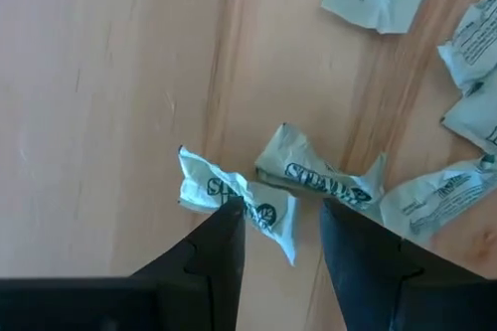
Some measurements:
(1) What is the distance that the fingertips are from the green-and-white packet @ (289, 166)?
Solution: approximately 19 millimeters
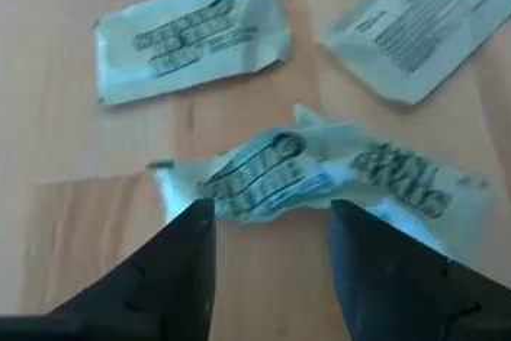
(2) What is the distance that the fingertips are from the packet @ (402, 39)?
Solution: approximately 67 millimeters
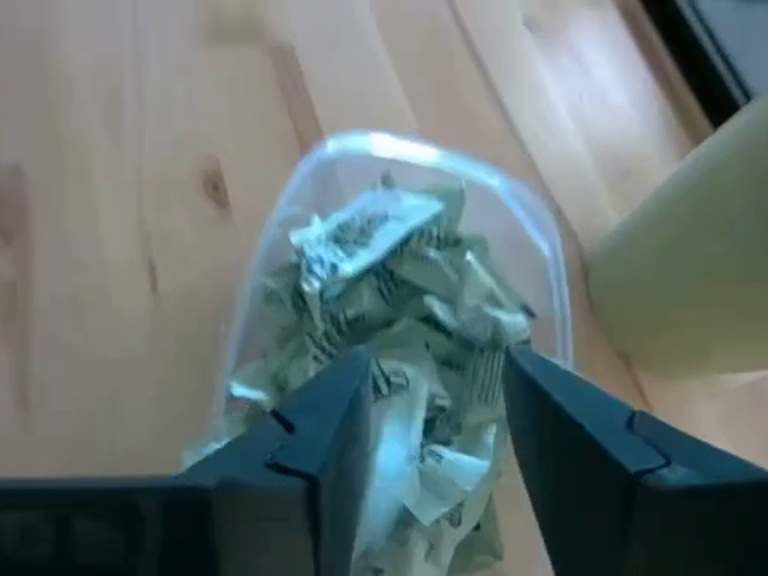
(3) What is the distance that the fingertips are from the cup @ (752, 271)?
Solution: approximately 107 millimeters
